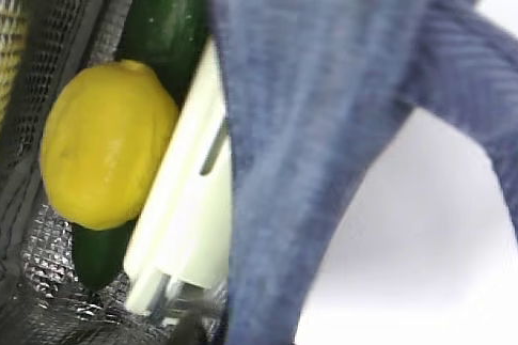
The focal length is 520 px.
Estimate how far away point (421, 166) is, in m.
0.229
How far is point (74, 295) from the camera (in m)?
0.265
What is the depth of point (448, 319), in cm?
22.7
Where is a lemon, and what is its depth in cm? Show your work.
Pixel: (111, 122)
Edges: (72, 221), (134, 60)
Size in the image = √((134 − 72)² + (221 − 60)²) = 173 px
Real size ≈ 6.3 cm
Depth = focal length × real size / size in the image = 520 × 6.3 / 173 = 18.9 cm
